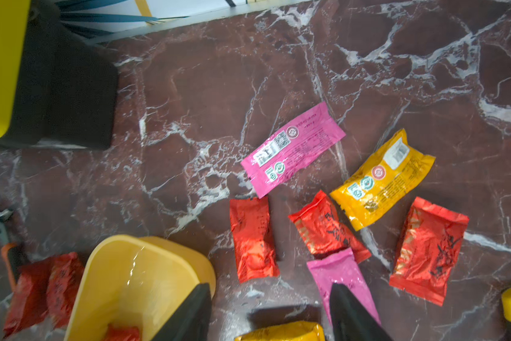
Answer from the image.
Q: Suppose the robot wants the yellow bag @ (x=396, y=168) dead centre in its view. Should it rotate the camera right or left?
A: Right.
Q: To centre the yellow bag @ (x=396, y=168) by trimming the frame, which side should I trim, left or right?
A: Left.
